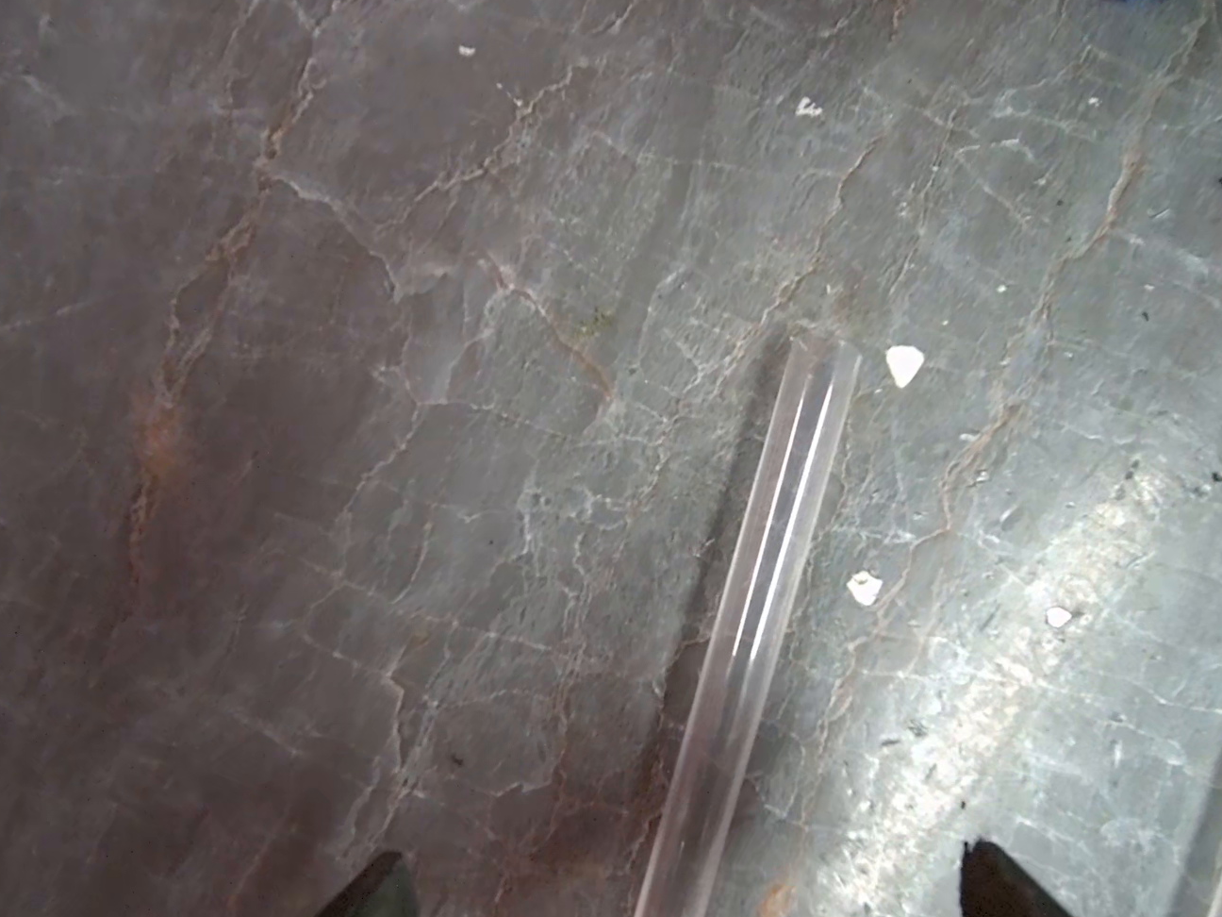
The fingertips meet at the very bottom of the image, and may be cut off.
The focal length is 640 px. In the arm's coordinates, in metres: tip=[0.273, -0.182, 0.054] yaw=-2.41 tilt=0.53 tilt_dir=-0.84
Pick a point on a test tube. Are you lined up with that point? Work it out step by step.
Test tube: at (823, 364)
Where the gripper would land: (691, 777)
Error right in the image: about 0.031 m
Error up in the image: about 0.087 m
Image right, in the arm's axes = (cos(yaw), sin(yaw)) = (cos(-2.41), sin(-2.41)) = (-0.744, -0.668)
Image up, in the arm's axes = (-sin(yaw), cos(yaw)) = (0.668, -0.744)
Move = error right * image right + error up * image up = 0.031 * (-0.744, -0.668) + 0.087 * (0.668, -0.744) = (0.035, -0.085) m
Goal = tip + move = (0.273, -0.182) + (0.035, -0.085) = (0.308, -0.267) m
Length of the move = sqrt(0.035^2 + (-0.085)^2) = 0.092 m
Lined up (within 0.02 m)? 0.092 >= 0.02, so no
